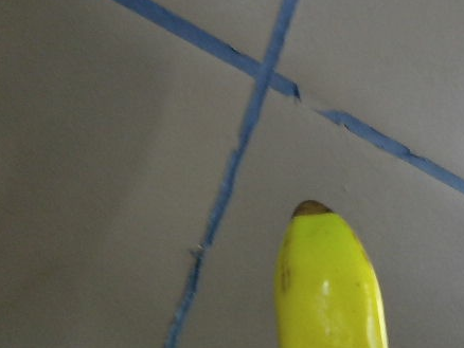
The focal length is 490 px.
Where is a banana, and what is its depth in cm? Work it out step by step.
Position in the image: (326, 290)
Edge pixels: (277, 312), (381, 303)
Apparent size = sqrt((381 - 277)**2 + (312 - 303)**2) = 104 px
Physical size ~ 3.2 cm
Depth = focal length * physical size / apparent size = 490 * 3.2 / 104 = 15.1 cm
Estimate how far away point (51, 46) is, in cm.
23.4
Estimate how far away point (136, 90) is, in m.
0.256
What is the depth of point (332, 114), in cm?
32.2
